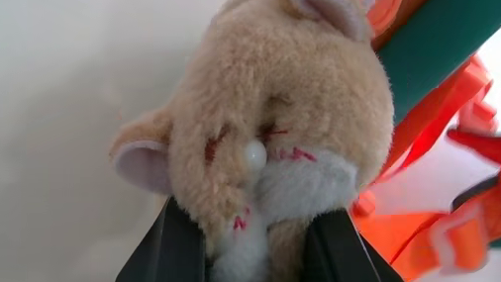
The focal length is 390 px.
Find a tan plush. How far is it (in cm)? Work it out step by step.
Position in the image: (272, 132)
Endpoints: (182, 78), (338, 208)
Size in the image = √((338 − 182)² + (208 − 78)²) = 203 px
True size ≈ 3.9 cm
Depth = focal length × true size / size in the image = 390 × 3.9 / 203 = 7.5 cm
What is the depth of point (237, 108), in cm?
7.1
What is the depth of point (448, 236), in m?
0.200
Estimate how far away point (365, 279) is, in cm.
6.3
